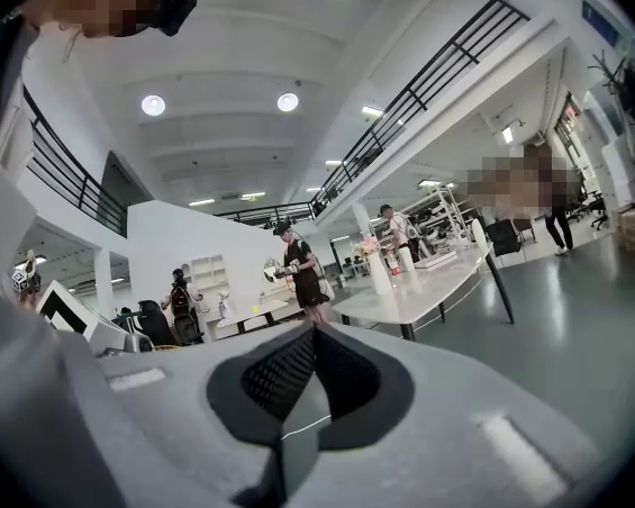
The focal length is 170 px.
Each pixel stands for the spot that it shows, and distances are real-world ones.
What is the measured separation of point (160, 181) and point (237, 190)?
3836 millimetres

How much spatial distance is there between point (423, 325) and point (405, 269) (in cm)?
107.7

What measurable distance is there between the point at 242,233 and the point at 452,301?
4.52 meters

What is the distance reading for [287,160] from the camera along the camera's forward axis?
7215 millimetres

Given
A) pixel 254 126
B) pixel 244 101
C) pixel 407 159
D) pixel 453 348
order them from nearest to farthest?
pixel 453 348
pixel 407 159
pixel 244 101
pixel 254 126

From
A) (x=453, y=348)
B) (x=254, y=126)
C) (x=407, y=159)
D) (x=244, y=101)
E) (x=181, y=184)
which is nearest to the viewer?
(x=453, y=348)

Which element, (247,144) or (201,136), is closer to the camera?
(201,136)

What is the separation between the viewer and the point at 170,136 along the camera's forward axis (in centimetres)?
378.3

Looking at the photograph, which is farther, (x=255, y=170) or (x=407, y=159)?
(x=255, y=170)

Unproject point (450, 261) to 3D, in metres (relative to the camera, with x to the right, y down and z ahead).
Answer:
(0.977, 0.070, 1.085)

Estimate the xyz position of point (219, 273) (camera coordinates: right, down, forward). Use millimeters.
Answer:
(-2237, 482, 3588)

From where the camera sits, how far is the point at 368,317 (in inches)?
27.10

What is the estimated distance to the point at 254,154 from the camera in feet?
20.42

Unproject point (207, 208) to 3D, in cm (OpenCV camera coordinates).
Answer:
(-618.7, -247.2, 830.3)

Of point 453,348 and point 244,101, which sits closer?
point 453,348

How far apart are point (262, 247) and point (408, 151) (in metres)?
4.00

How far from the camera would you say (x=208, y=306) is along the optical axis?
3.35m

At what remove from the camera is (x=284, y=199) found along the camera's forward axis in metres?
9.49

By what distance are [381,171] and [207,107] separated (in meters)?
5.43

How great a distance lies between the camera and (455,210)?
2.84m

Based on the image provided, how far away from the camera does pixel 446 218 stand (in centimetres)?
285.1

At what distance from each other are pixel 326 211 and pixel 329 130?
9.097 feet

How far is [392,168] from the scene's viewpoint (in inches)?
126.16
